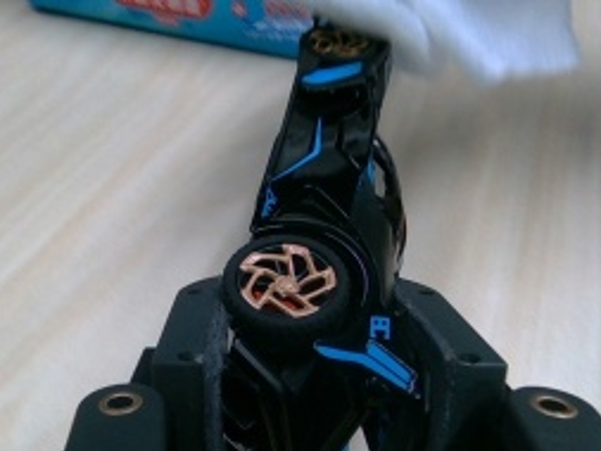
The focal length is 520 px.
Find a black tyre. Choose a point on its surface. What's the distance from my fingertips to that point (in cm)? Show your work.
Where the fingertips would meet: pixel (303, 319), depth ≈ 11.4 cm
Black tyre: pixel (286, 281), depth ≈ 7.8 cm
Forward = object depth − fingertip depth = 7.8 − 11.4 = -3.6 cm
Right of the fingertips ≈ -0.5 cm
Down from the fingertips ≈ -0.8 cm
Straight-line distance = √(forward² + right² + down²) = √((-3.6)² + (-0.5)² + (-0.8)²) = 3.7 cm
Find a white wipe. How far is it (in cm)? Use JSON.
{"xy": [504, 39], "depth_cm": 17.2}
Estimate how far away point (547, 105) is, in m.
0.249
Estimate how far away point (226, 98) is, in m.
0.245
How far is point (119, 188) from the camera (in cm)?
20.2
